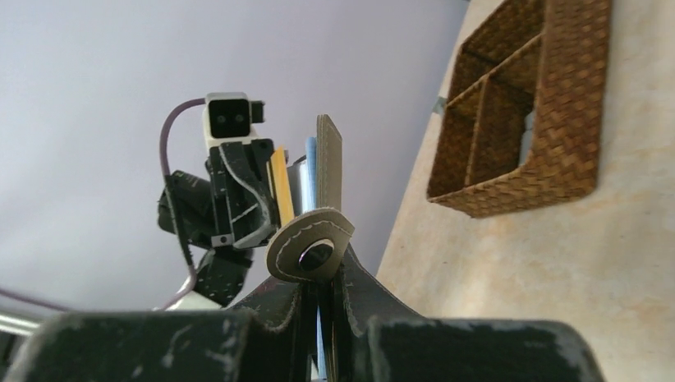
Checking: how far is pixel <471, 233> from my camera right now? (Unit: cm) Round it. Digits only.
50

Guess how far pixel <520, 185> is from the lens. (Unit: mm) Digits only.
346

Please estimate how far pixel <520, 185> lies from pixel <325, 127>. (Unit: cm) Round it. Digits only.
28

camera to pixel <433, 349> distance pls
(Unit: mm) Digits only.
32

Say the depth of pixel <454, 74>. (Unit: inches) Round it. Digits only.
21

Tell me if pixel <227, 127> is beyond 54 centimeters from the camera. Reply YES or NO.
NO.

